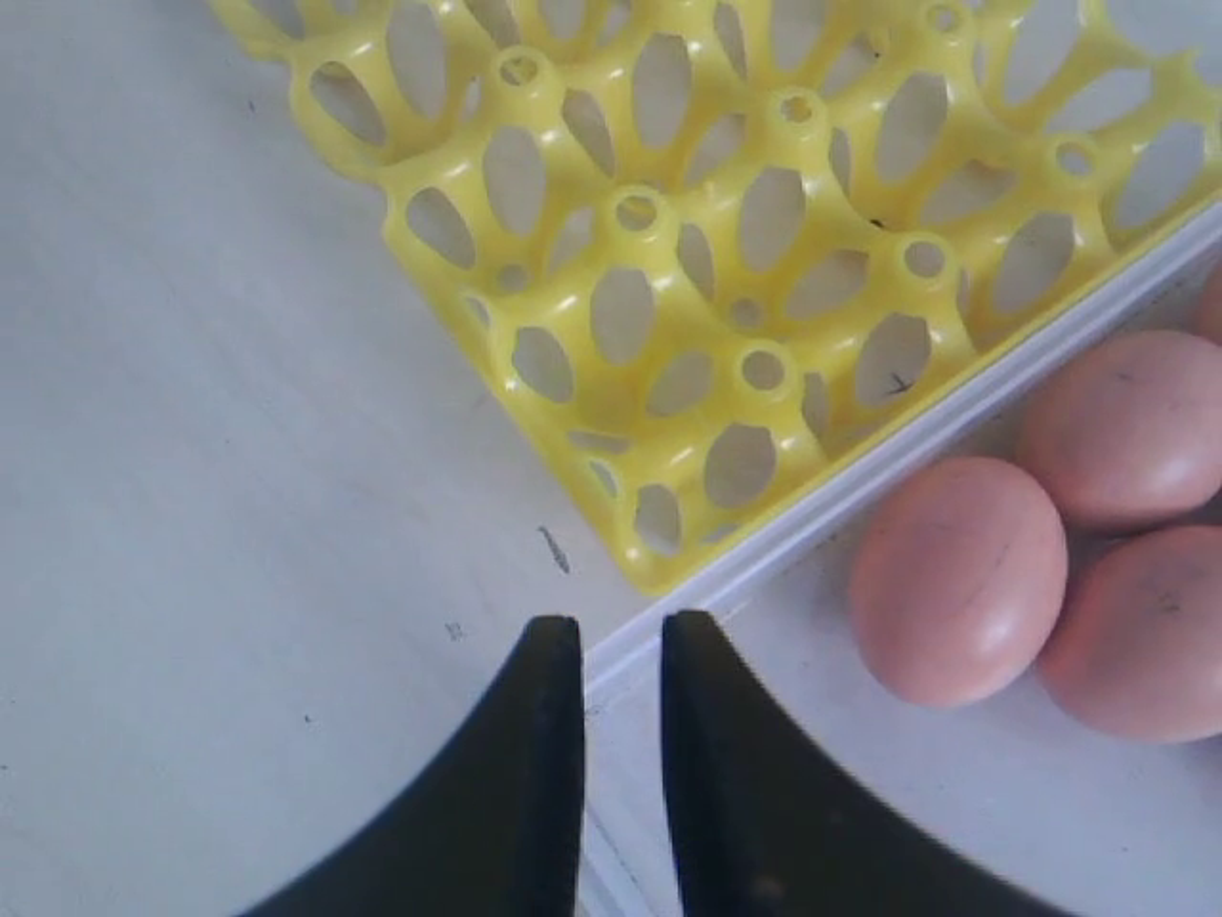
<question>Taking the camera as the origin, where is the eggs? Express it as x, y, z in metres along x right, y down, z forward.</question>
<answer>(0.075, 0.034, 0.204)</answer>
